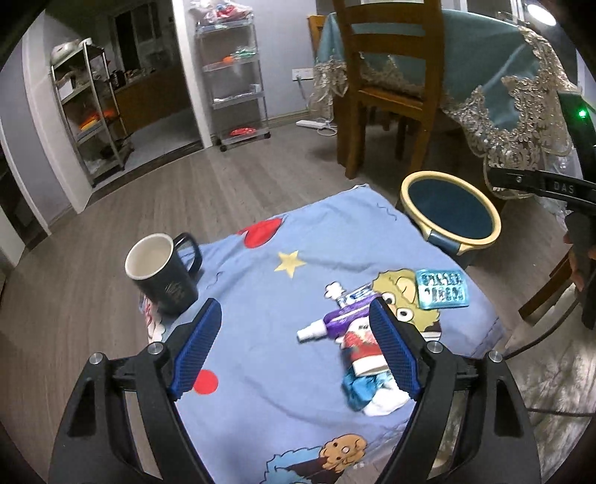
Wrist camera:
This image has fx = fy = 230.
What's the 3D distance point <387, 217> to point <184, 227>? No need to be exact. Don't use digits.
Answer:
Seventy-five centimetres.
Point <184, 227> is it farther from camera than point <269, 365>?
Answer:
Yes.
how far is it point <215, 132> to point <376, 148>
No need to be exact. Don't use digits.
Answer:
One hundred two centimetres.
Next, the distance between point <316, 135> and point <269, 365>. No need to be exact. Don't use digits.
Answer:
One hundred thirty-eight centimetres.
